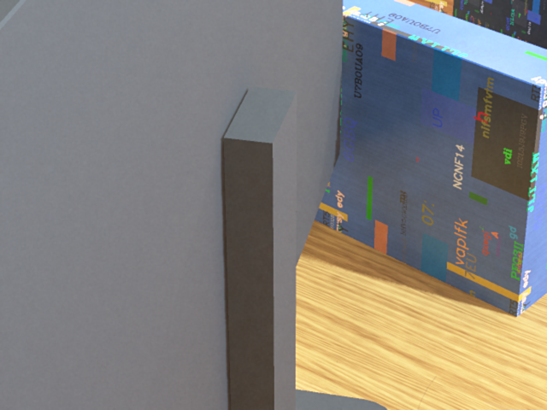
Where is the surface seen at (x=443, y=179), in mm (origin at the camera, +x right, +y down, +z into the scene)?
(122, -18, 1055)

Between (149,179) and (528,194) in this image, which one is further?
(528,194)

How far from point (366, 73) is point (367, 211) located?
0.12 m

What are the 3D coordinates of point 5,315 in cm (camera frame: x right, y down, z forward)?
(-8.6, 3.5, 46.9)

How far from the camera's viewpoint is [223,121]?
727mm

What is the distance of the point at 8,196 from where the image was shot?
1.507ft

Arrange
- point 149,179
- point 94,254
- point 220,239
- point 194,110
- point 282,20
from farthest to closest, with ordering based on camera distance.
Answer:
point 282,20 → point 220,239 → point 194,110 → point 149,179 → point 94,254

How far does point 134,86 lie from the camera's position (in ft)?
1.89

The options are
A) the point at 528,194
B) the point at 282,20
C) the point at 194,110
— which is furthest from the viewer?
the point at 528,194

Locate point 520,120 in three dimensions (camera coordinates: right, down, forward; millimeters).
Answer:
(166, -57, 984)

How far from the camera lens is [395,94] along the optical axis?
1052 millimetres

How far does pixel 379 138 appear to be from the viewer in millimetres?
1082

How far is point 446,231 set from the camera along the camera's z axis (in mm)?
1075

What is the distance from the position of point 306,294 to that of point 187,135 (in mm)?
440

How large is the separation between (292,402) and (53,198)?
0.40m

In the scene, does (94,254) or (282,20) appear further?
(282,20)

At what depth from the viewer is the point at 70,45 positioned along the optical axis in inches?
19.62

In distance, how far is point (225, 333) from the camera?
0.79 meters

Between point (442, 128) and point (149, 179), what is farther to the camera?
point (442, 128)

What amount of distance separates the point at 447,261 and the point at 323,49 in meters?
0.20

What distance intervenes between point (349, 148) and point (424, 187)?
0.07 m

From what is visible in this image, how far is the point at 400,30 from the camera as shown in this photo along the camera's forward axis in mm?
1032

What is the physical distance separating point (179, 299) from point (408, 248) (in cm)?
44.9
